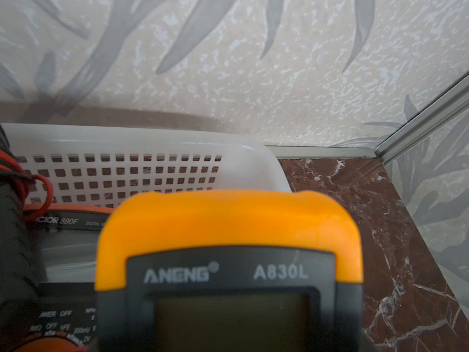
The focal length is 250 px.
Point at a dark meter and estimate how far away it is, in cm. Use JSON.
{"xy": [230, 273], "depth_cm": 5.9}
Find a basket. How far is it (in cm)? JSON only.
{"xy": [101, 165], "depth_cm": 19.4}
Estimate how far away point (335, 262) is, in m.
0.06
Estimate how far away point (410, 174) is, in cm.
50.0
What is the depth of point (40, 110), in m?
0.26
